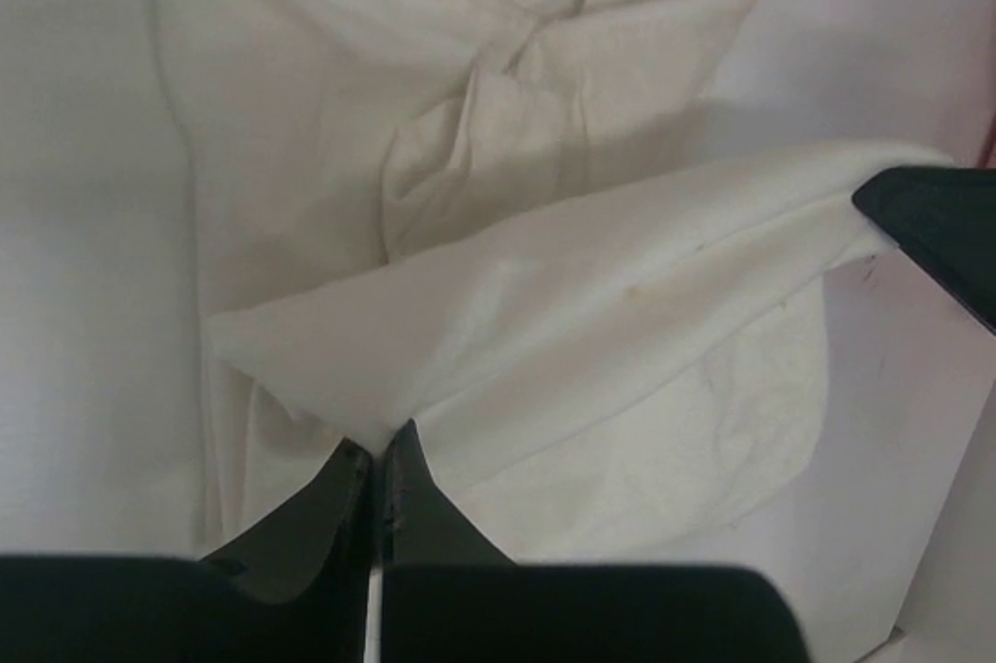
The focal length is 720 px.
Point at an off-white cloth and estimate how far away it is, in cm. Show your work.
Pixel: (404, 79)
Endpoints: (200, 231), (865, 231)
Apparent span = 865 − 200 = 665 px
True span ≈ 19.1 cm
Distance = focal length × true span ÷ apparent span = 720 × 19.1 ÷ 665 = 20.7 cm
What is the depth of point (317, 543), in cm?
8.4
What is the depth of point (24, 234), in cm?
17.6
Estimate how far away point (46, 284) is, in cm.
18.3
